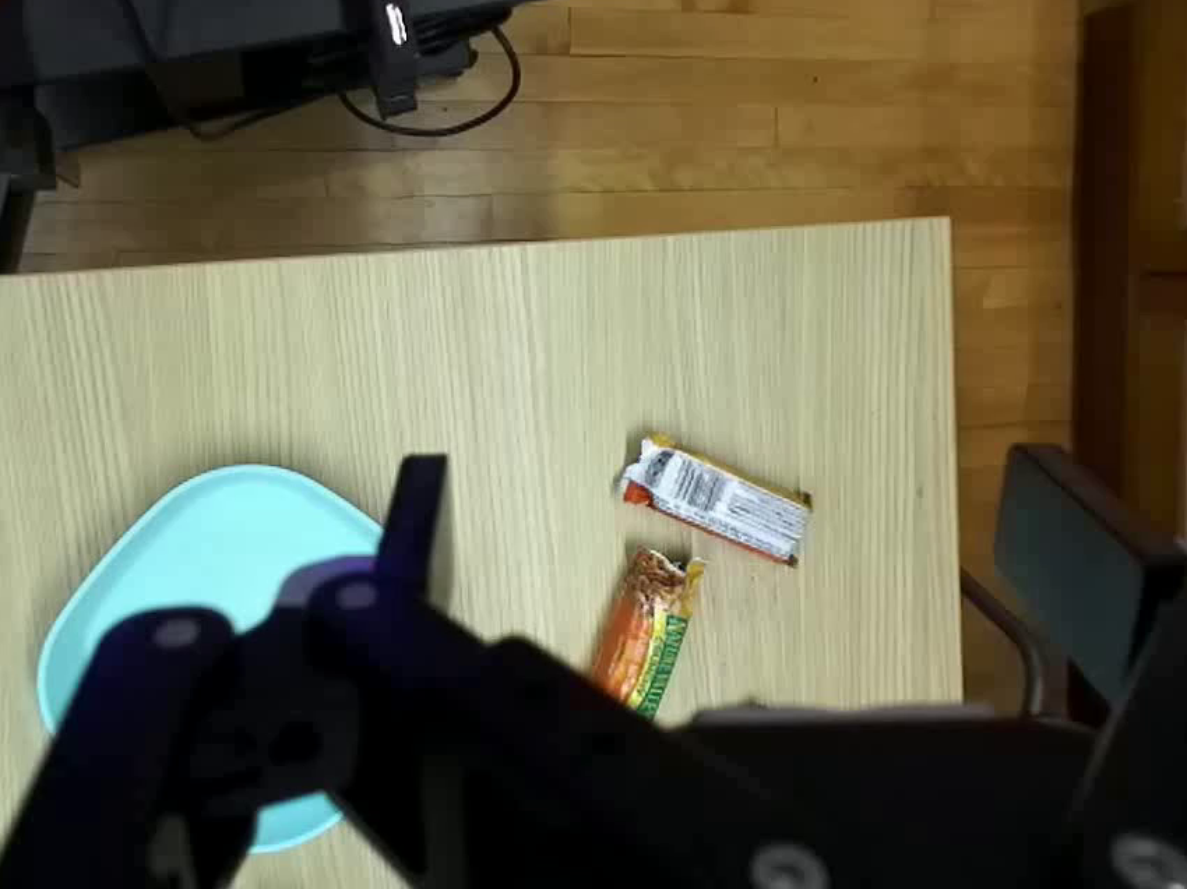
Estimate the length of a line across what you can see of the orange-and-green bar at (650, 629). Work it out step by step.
True size ≈ 4.6 cm
Opposite edges: (607, 614), (682, 641)
Apparent size = √((682 - 607)² + (641 - 614)²) = 80 px
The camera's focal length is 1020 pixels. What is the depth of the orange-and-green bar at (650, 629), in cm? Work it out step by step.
Distance = focal length · true size / apparent size = 1020 · 4.6 / 80 = 58.6 cm
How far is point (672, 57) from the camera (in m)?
1.33
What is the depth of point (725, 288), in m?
0.61
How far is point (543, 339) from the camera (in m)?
0.58
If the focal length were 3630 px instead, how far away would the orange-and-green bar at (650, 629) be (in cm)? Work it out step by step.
Distance = focal length · true size / apparent size = 3630 · 4.6 / 80 = 208.7 cm
